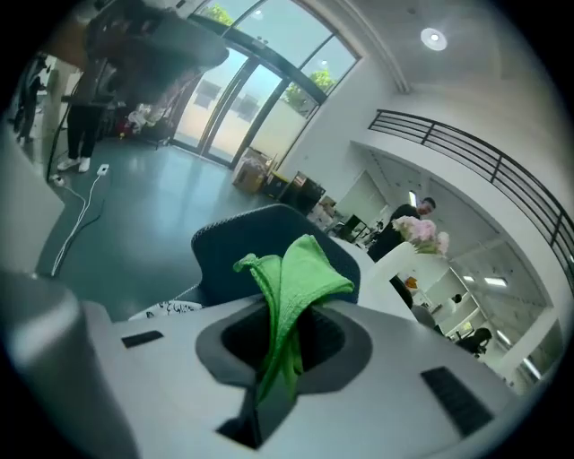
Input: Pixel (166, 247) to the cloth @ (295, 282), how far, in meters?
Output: About 1.16 m
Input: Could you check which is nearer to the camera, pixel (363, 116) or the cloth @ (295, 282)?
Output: The cloth @ (295, 282)
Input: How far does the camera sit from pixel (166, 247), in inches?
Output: About 32 in
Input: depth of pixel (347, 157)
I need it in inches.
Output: About 126 in
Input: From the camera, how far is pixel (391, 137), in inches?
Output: About 83 in
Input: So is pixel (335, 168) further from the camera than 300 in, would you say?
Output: No
